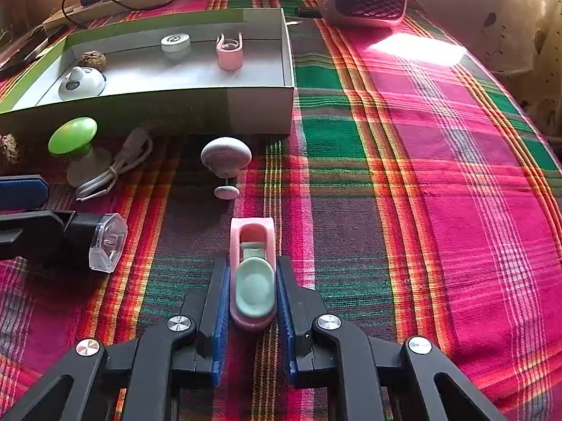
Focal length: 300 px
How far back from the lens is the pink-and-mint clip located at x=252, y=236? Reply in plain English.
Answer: Depth: 12 centimeters.
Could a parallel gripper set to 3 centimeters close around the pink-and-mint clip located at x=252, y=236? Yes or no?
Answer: Yes
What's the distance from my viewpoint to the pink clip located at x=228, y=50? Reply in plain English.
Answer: Its depth is about 22 centimeters.
